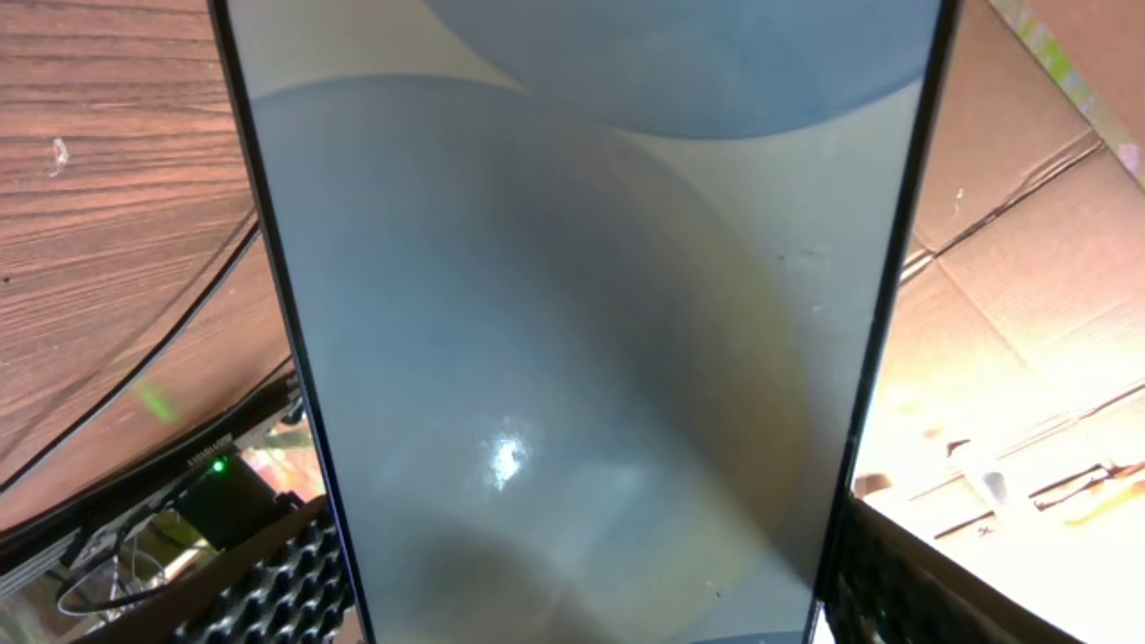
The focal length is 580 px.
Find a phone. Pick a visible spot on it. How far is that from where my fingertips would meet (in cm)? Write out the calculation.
Where the fingertips would meet: at (568, 528), depth ~ 9.5 cm
Phone: at (585, 186), depth ~ 6.3 cm
Ahead = object depth - fingertip depth = 6.3 - 9.5 = -3.2 cm
Right of the fingertips ~ 0.2 cm
Down from the fingertips ~ -4.8 cm
Straight-line distance = sqrt(ahead**2 + right**2 + down**2) = sqrt((-3.2)**2 + 0.2**2 + (-4.8)**2) = 5.8 cm
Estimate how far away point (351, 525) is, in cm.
8.2
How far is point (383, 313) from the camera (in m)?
0.069
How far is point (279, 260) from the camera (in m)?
0.067
